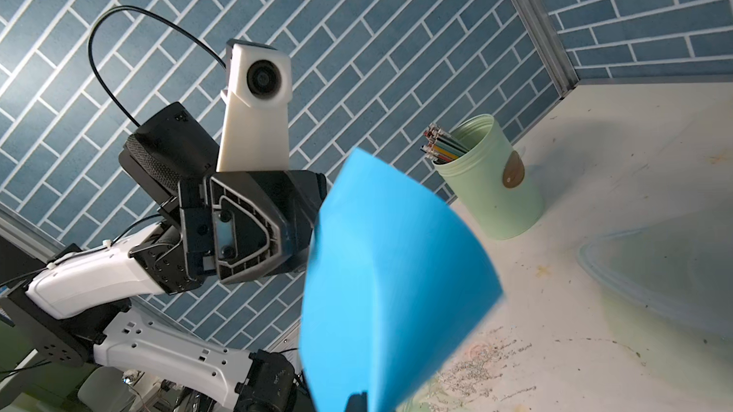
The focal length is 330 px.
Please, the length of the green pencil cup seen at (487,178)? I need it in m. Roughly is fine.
My estimate is 0.18 m.
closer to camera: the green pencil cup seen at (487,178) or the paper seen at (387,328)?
The paper, I think.
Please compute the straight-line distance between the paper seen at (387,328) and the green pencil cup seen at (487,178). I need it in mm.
It comes to 422 mm.
